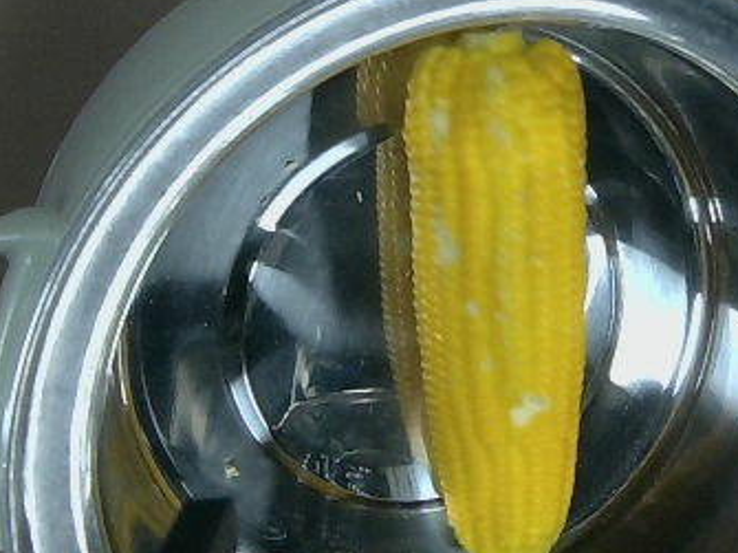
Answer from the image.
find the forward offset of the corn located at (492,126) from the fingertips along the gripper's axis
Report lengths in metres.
~0.116 m
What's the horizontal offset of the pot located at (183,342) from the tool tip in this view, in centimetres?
Left 9.5 cm
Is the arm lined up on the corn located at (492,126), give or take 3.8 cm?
No
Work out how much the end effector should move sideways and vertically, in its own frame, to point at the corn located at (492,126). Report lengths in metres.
Left 0.004 m and up 0.052 m
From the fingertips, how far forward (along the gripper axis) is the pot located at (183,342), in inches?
~5.6 in
